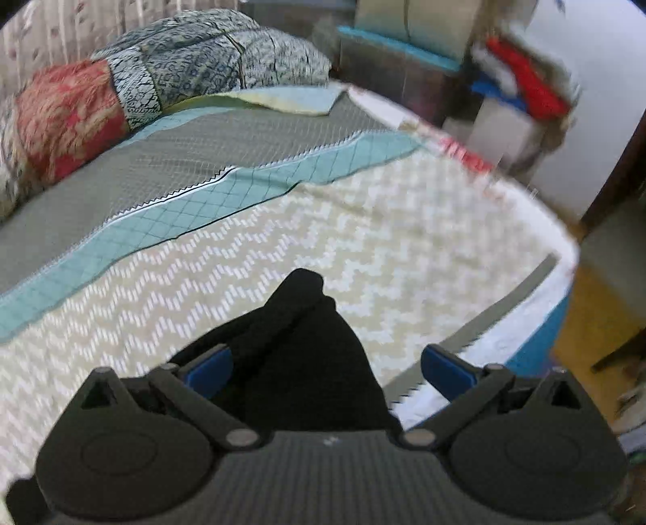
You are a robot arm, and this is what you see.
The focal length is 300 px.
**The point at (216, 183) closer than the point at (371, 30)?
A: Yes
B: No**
A

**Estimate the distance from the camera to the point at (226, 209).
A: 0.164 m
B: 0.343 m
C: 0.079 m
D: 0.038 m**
B

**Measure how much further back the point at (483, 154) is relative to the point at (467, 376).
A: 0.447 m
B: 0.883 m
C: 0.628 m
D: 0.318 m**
A

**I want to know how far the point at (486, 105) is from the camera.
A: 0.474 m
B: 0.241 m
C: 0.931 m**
A

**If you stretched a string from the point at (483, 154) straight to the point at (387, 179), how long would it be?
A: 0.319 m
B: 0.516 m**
A

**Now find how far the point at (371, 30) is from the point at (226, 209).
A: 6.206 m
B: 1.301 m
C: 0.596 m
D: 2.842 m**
C

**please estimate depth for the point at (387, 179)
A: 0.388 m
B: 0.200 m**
A

